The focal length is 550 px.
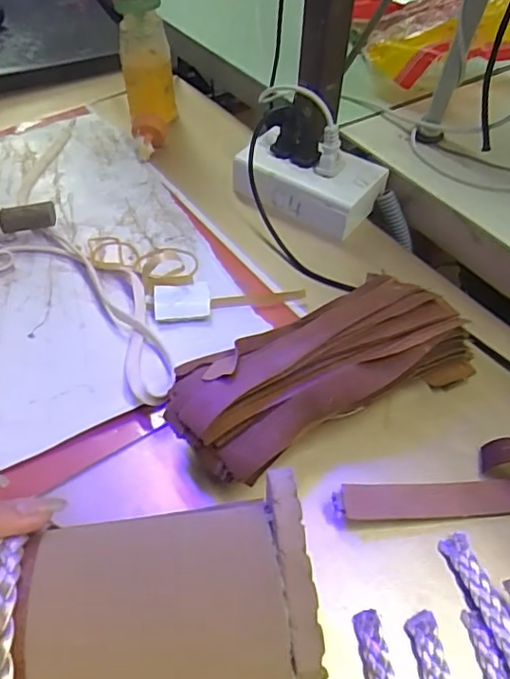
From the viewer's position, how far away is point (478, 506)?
0.320 m

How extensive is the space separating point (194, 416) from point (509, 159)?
1.225 ft

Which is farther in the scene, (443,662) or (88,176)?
(88,176)

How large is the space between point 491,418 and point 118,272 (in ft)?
0.950

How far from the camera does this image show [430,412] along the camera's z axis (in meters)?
0.367

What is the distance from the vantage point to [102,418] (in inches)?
13.63

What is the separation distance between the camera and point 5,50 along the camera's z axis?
0.668 m

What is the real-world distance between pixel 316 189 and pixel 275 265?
73 millimetres

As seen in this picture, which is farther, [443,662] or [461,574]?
[461,574]

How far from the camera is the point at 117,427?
347 mm

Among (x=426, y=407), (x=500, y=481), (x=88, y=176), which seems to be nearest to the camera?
(x=500, y=481)

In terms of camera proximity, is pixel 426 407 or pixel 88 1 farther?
pixel 88 1

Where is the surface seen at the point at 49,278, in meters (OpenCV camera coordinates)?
(-0.165, -0.049, 0.430)

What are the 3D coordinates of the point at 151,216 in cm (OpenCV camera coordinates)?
(-9.3, -11.1, 48.4)

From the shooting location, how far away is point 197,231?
0.470 m

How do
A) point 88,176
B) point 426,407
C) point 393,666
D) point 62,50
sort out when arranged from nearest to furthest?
point 393,666
point 426,407
point 88,176
point 62,50

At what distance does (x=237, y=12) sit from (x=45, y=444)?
81.8 cm

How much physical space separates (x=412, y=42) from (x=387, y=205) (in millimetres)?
183

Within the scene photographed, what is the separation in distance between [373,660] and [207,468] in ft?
0.395

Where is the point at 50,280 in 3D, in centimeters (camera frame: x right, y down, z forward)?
(-16.3, -4.7, 42.8)

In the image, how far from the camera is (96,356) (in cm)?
38.3

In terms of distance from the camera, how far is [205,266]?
1.456ft

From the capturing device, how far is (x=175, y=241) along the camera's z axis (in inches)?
18.15
